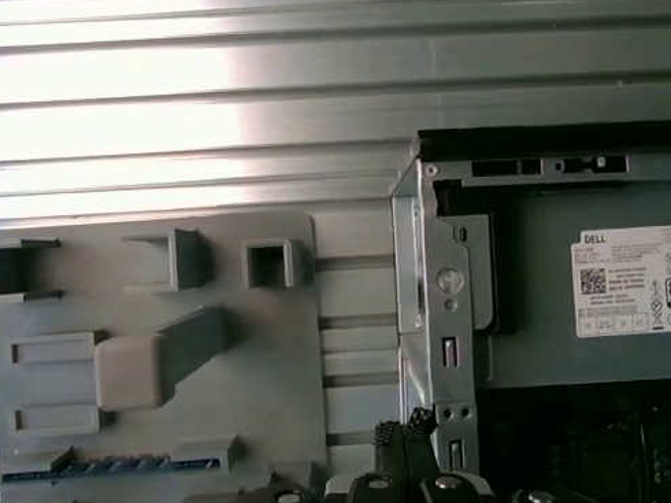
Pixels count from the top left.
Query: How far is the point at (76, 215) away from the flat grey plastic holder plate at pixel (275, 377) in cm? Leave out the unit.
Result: 17.6
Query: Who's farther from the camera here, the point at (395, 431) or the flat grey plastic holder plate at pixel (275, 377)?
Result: flat grey plastic holder plate at pixel (275, 377)
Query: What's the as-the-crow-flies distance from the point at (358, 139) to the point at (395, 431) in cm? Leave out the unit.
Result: 25.0
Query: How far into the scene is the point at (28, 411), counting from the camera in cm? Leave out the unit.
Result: 36.6
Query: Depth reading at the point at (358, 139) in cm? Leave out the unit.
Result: 37.1
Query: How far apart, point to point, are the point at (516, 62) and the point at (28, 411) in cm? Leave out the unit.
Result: 40.3
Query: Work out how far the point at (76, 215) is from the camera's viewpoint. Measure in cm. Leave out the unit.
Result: 38.0
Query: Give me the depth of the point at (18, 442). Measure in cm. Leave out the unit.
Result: 37.4
